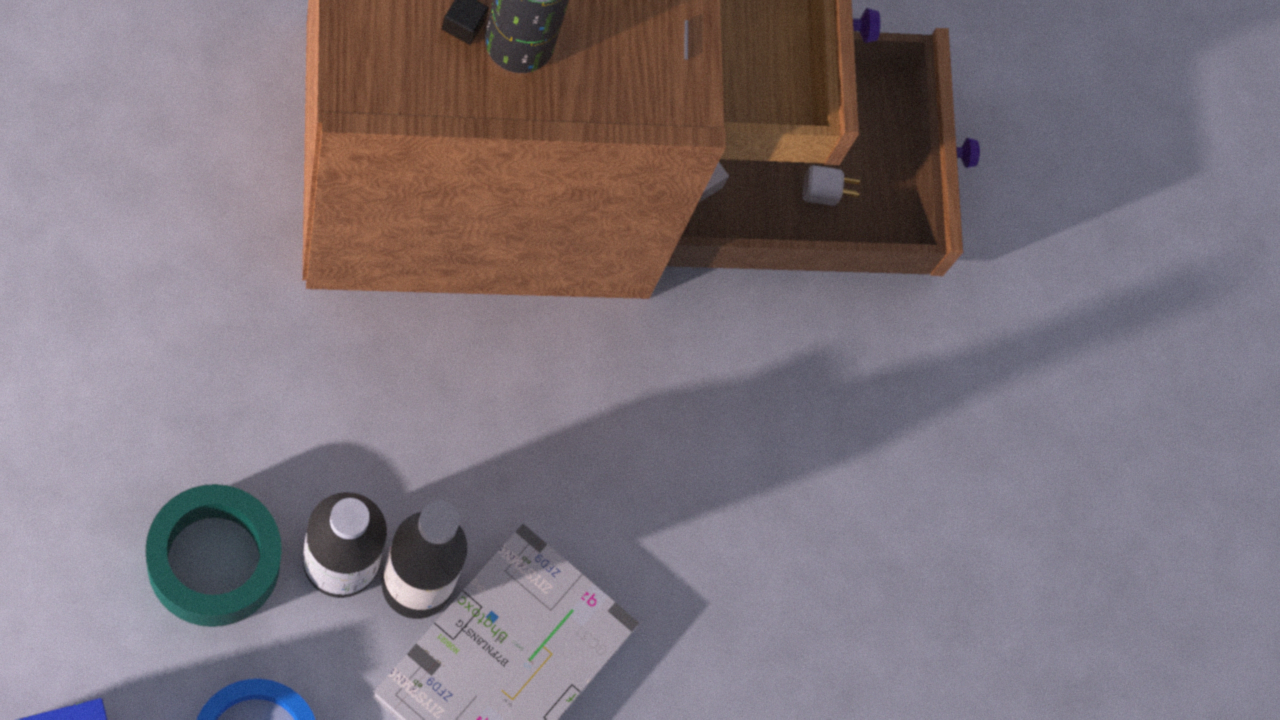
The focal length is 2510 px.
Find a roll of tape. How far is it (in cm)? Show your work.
Location: (201, 509)
Edges: (213, 484), (213, 626)
Apparent size = 626 - 484 = 142 px
True size: about 11.7 cm
Depth = focal length * true size / apparent size = 2510 * 11.7 / 142 = 206.8 cm
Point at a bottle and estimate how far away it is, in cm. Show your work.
Location: (424, 561)
Edges: (391, 545), (459, 572)
Apparent size = sqrt((459 - 391)^2 + (572 - 545)^2) = 73 px
True size: about 5.7 cm
Depth = focal length * true size / apparent size = 2510 * 5.7 / 73 = 196.0 cm
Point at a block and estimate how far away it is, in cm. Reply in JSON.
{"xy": [465, 19], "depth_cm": 186.8}
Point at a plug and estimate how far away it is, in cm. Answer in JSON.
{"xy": [826, 185], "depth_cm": 224.2}
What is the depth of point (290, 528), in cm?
212.2
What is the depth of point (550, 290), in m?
2.21
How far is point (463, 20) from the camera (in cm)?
186.7
